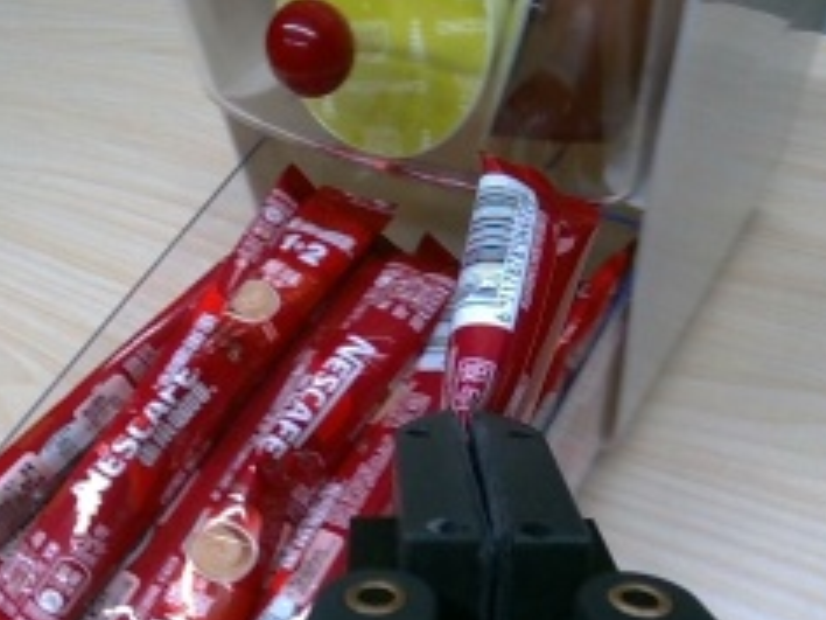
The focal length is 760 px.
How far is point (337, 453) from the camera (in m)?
0.18
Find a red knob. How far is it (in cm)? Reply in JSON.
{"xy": [313, 43], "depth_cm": 14.1}
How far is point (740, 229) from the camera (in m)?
0.27
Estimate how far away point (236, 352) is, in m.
0.19
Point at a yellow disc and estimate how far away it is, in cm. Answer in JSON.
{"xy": [418, 64], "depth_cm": 15.9}
